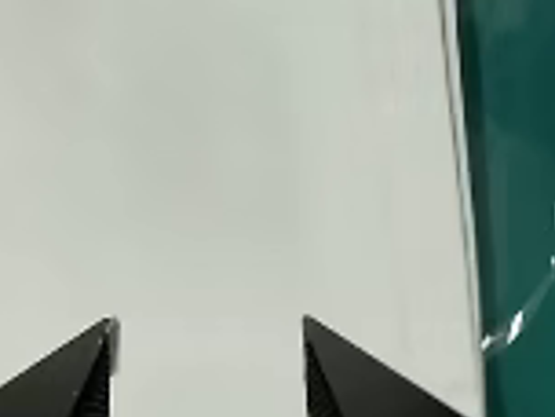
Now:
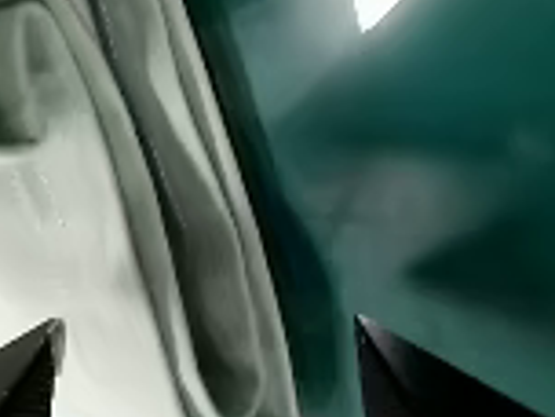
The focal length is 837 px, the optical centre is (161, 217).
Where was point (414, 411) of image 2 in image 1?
on the gripper
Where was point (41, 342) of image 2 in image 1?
on the gripper
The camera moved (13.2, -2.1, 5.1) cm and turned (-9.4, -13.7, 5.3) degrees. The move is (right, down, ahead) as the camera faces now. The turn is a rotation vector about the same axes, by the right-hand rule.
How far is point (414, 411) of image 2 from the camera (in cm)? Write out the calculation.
Match in image 1: it moves with the camera, so can't triangulate
Estimated depth ≈ 14.2 cm
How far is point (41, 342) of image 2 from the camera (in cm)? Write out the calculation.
Match in image 1: it moves with the camera, so can't triangulate
Estimated depth ≈ 15.3 cm
